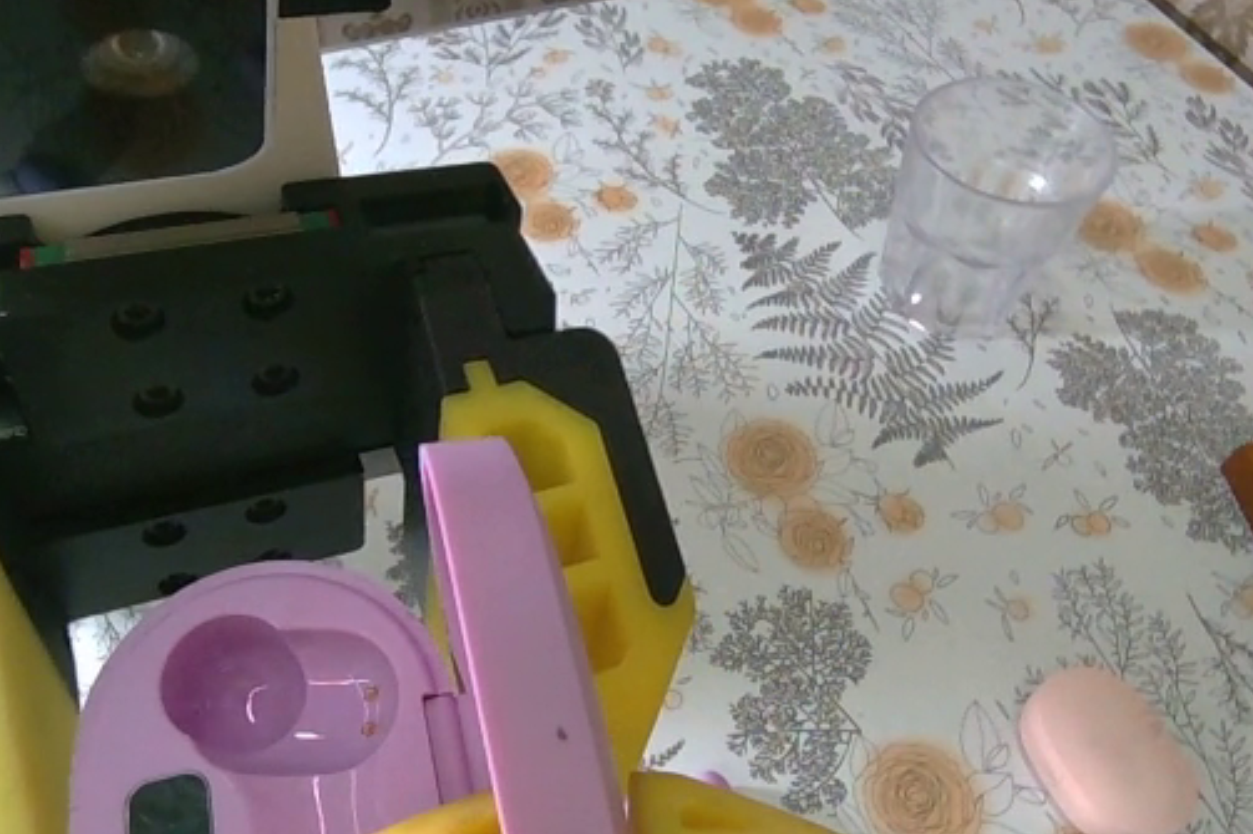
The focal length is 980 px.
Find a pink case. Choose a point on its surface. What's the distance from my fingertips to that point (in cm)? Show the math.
Where the fingertips would meet: pixel (587, 825), depth ≈ 9.3 cm
Pink case: pixel (1112, 768), depth ≈ 31.6 cm
Forward = object depth - fingertip depth = 31.6 - 9.3 = 22.3 cm
Right of the fingertips ≈ 17.5 cm
Down from the fingertips ≈ 6.7 cm
Distance = √(forward² + right² + down²) = √(22.3² + 17.5² + 6.7²) = 29.1 cm
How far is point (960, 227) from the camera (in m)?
0.40
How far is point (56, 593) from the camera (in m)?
0.14
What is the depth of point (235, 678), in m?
0.10
